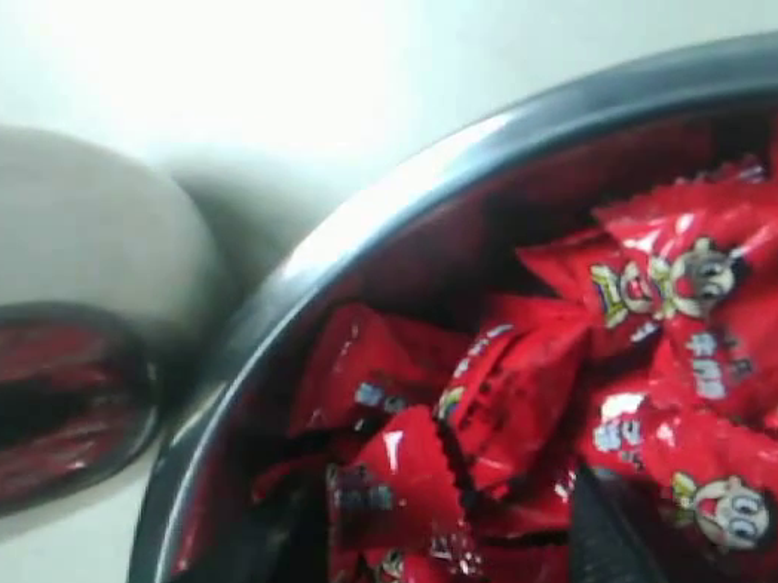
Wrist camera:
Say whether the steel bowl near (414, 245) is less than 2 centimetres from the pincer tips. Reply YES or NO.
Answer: NO
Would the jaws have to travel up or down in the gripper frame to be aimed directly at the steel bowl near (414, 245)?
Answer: up
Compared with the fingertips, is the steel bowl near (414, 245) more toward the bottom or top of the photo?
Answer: top
